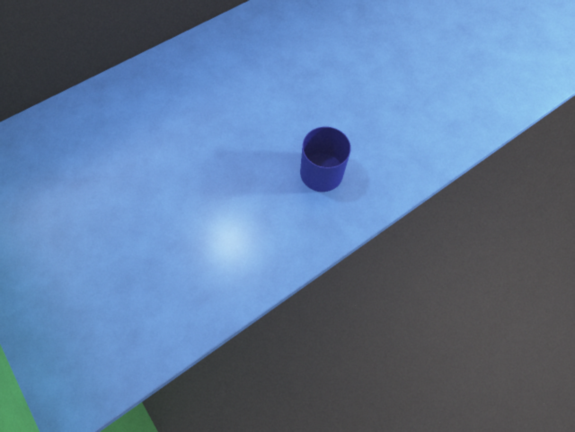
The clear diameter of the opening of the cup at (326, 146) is 9.0 cm.
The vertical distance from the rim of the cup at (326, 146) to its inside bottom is 9.5 cm.
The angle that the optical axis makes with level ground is 67°.
